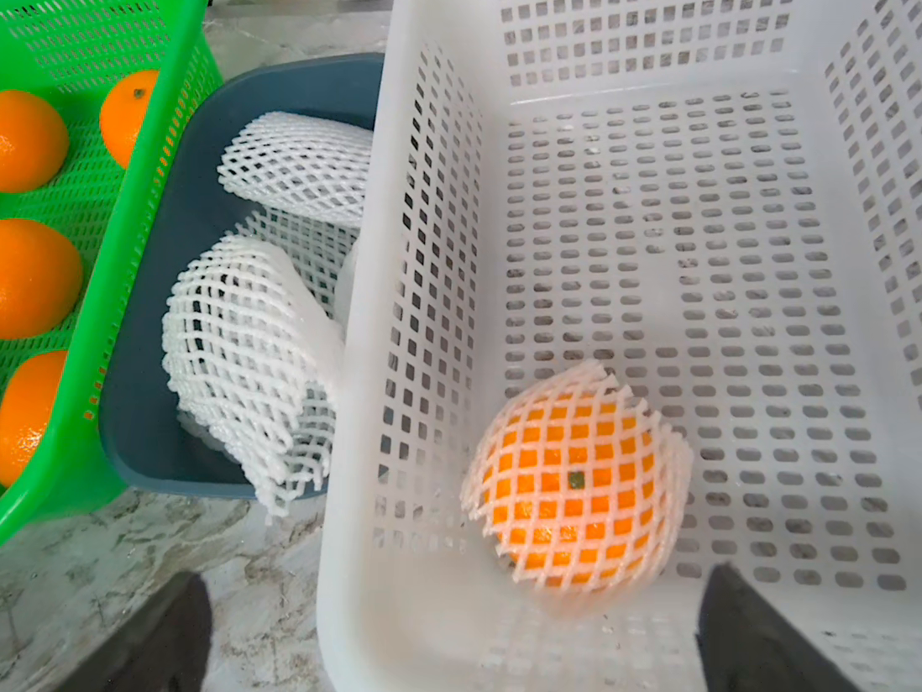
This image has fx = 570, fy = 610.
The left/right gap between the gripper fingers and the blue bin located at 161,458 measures 0.156 m left.
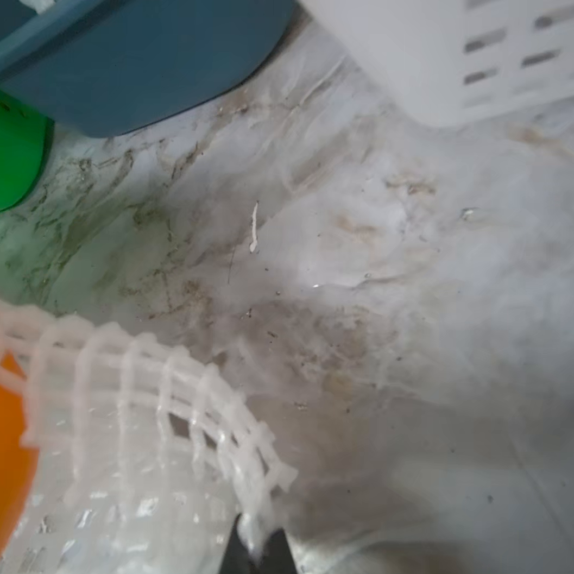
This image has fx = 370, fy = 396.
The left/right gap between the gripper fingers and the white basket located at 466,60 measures 0.046 m right.
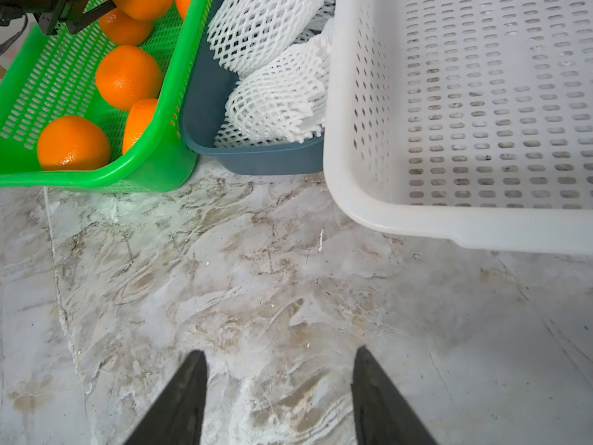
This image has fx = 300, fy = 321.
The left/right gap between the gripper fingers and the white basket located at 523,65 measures 0.201 m right.
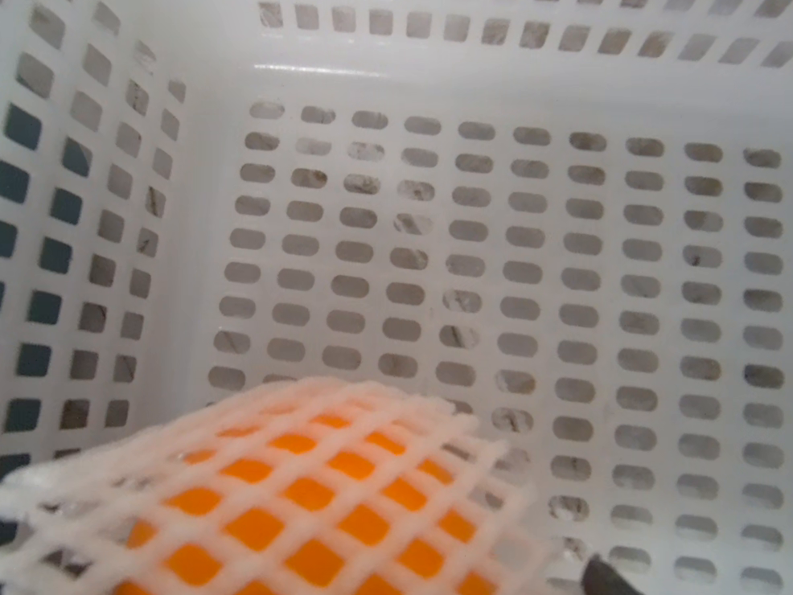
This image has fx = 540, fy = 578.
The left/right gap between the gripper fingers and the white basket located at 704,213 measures 0.101 m right.
